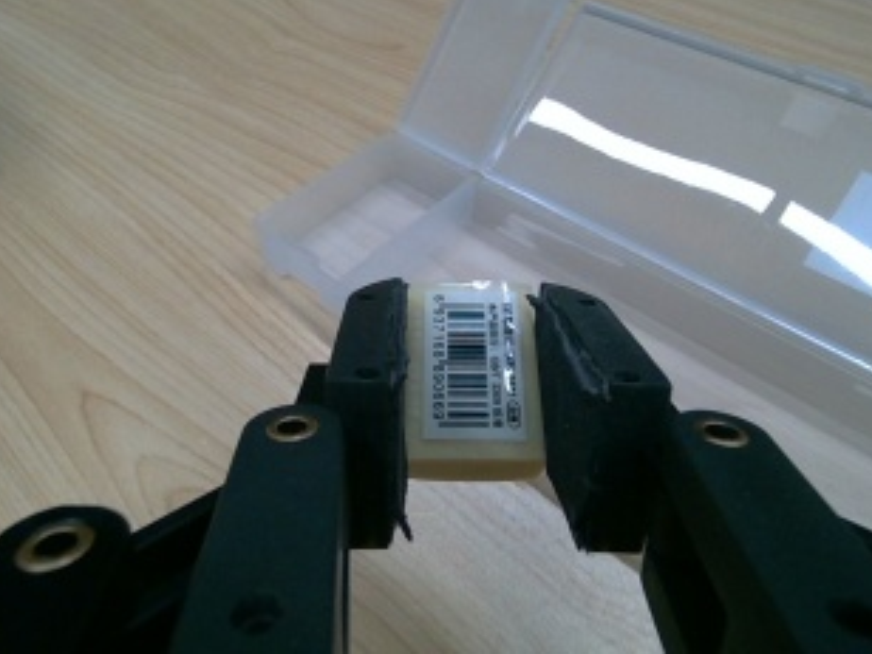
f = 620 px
(1) Teleop here, how wide is the white barcode label so I can set the jaws, in millimeters? Leave out the unit.
Solution: 15
(2) What depth does the camera see the small cream eraser at, in millimeters? Leave out the unit.
Solution: 95
